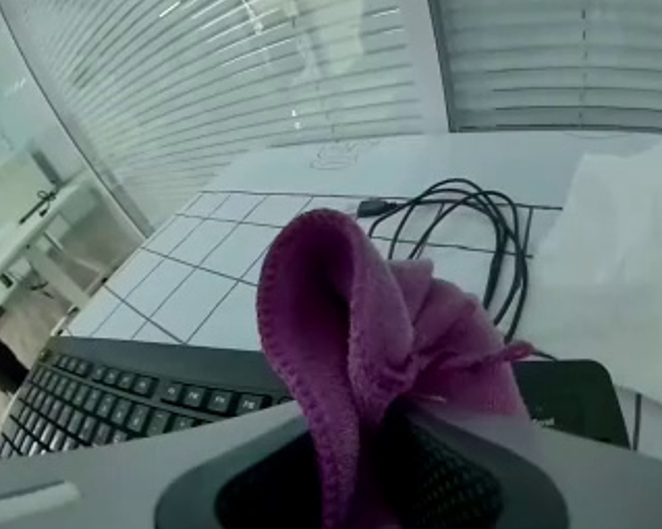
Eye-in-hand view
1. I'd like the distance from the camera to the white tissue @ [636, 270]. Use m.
0.125 m
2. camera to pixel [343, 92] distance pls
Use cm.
38.9 cm
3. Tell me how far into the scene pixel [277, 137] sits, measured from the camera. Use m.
0.509 m
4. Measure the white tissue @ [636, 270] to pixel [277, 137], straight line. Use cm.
51.4 cm
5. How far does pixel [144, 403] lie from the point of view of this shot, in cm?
17.1 cm
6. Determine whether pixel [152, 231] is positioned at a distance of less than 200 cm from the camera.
yes
